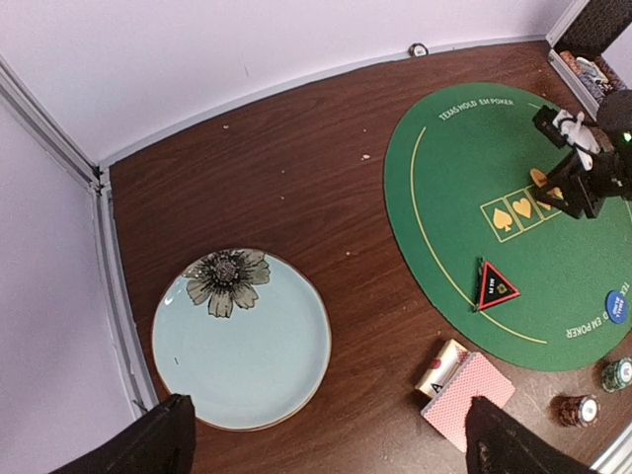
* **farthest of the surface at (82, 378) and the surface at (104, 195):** The surface at (104, 195).
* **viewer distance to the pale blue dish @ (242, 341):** 344 mm.
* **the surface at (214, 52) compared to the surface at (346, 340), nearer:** The surface at (346, 340).
